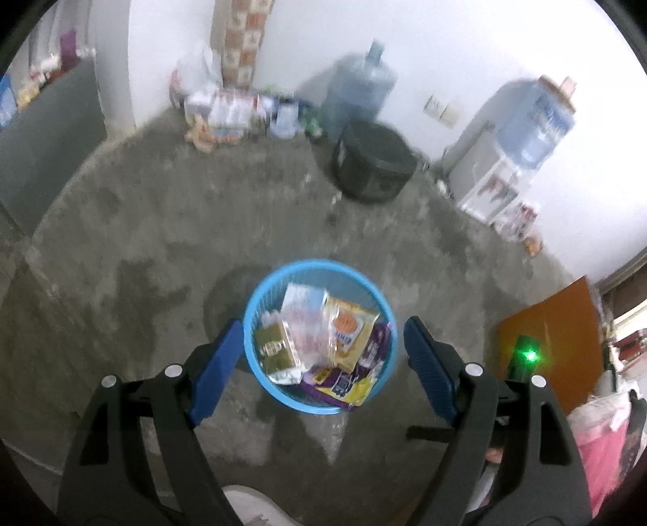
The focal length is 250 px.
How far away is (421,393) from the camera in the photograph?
58.7 cm

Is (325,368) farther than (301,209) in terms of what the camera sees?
No

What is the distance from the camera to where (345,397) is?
1.125 feet

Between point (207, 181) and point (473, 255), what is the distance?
1.072 metres

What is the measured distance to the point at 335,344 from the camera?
38.4 cm

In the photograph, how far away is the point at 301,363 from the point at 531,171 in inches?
46.29

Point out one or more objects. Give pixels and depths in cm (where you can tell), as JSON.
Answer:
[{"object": "gold packet", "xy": [277, 350], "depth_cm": 35.4}, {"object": "black round pot", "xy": [374, 162], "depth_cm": 69.8}, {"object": "orange board", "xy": [558, 336]}, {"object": "blue mesh basket", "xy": [259, 297]}]

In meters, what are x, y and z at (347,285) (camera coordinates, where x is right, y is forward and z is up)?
(0.041, 0.457, -0.051)

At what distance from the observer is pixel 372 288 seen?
0.440 metres

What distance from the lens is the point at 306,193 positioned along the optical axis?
80.6 cm

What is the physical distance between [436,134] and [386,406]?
1.209 m

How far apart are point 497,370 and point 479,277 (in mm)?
389

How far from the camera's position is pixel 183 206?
0.645 meters

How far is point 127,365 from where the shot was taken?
0.400 m

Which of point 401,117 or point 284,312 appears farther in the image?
point 401,117

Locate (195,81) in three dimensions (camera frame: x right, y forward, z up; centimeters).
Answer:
(-57.6, 78.2, 78.3)

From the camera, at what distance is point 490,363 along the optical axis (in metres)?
0.701

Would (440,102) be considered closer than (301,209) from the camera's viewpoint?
No
